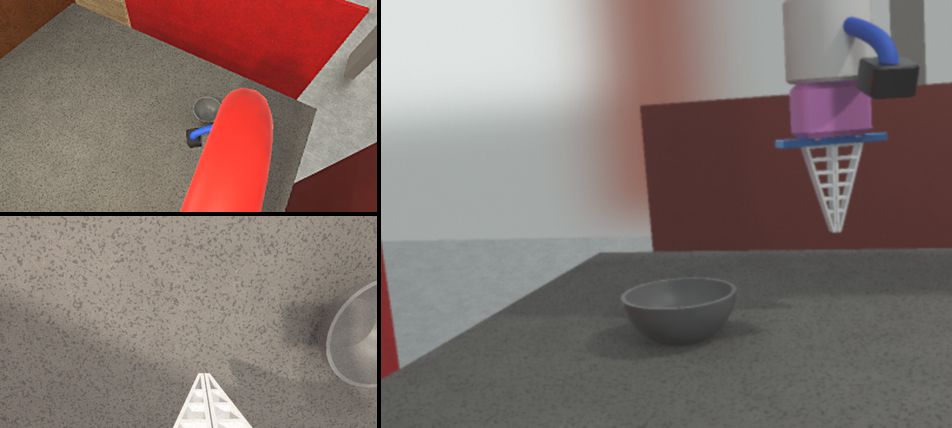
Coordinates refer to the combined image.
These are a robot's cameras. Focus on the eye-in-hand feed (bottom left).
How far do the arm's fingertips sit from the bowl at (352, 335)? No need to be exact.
153 mm
